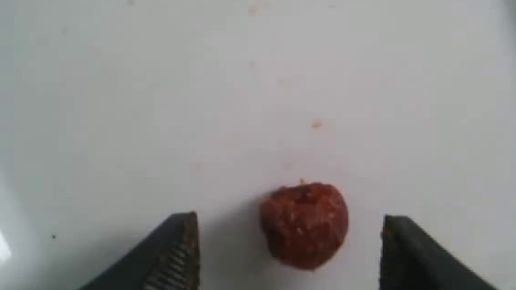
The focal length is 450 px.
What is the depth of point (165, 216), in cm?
13.2
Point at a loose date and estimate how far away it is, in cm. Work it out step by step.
Location: (305, 224)
Edge pixels: (261, 226), (348, 226)
Apparent size = 348 − 261 = 87 px
True size ≈ 2.5 cm
Distance = focal length × true size ÷ apparent size = 450 × 2.5 ÷ 87 = 12.9 cm
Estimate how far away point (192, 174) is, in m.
0.13
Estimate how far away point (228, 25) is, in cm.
13.0
